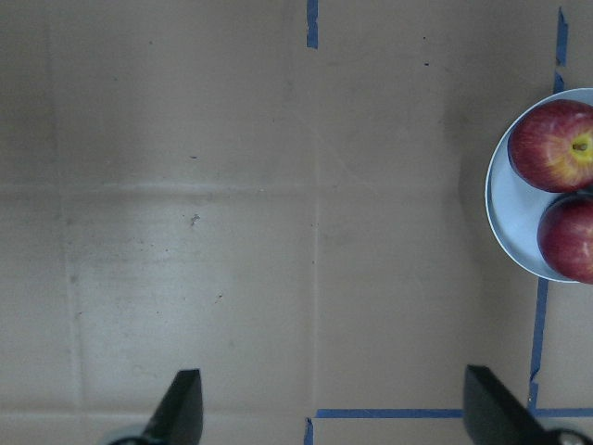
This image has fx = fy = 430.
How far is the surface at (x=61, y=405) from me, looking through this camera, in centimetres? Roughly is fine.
approximately 45 centimetres
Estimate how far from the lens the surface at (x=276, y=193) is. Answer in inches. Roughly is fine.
approximately 17 inches
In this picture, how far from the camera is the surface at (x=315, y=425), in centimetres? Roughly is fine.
approximately 46 centimetres
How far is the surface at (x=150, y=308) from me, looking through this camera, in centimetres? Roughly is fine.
approximately 44 centimetres
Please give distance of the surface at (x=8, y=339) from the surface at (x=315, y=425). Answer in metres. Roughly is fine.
approximately 0.33 metres
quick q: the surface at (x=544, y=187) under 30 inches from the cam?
yes
